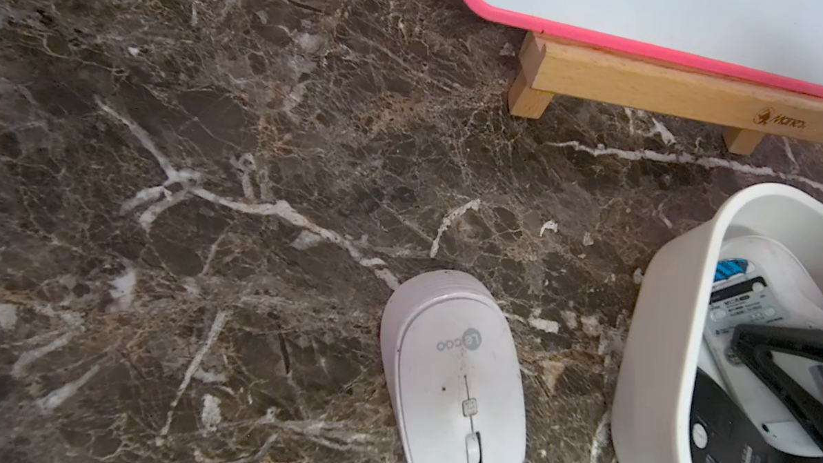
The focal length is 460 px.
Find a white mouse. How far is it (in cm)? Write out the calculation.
Position in the image: (449, 348)
Opposite edges: (391, 402), (519, 374)
Apparent size = √((519 - 391)² + (402 - 374)²) = 131 px
True size ≈ 5.7 cm
Depth = focal length × true size / apparent size = 460 × 5.7 / 131 = 20.0 cm
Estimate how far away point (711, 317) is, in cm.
23.9
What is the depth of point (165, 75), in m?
0.210
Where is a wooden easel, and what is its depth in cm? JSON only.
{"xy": [573, 70], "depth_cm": 21.0}
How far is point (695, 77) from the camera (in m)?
0.225
